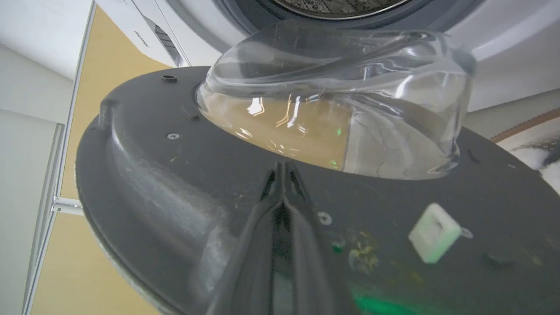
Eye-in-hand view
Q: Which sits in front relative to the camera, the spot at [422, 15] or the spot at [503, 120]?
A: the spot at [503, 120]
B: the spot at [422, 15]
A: B: the spot at [422, 15]
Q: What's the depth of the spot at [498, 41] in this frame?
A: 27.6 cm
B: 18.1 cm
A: A: 27.6 cm
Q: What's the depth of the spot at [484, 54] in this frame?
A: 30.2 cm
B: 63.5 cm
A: A: 30.2 cm
